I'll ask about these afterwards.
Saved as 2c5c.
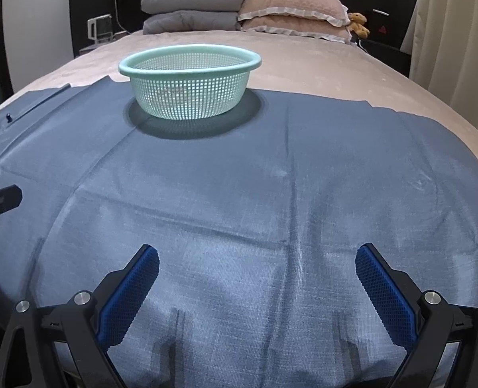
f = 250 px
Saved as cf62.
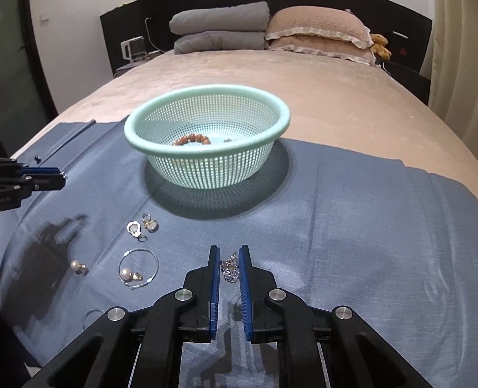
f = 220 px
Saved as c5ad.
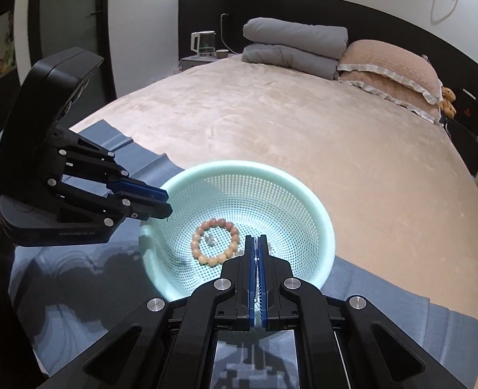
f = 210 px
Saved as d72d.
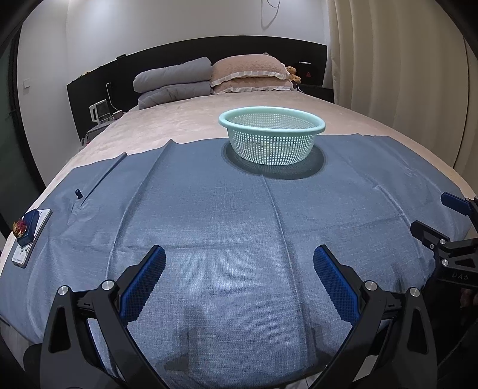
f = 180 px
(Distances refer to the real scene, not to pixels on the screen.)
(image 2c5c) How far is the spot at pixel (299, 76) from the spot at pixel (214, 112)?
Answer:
It's about 284 millimetres.
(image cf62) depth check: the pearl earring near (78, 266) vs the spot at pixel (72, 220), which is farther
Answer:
The spot at pixel (72, 220) is the more distant one.
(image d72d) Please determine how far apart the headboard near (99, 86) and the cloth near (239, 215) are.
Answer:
Somewhere around 2133 millimetres.
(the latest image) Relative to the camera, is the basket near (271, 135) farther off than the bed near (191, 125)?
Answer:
no
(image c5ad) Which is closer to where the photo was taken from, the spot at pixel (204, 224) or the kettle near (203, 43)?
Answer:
The spot at pixel (204, 224) sits closer.
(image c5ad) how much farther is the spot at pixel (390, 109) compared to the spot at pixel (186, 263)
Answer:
That's about 517 millimetres.
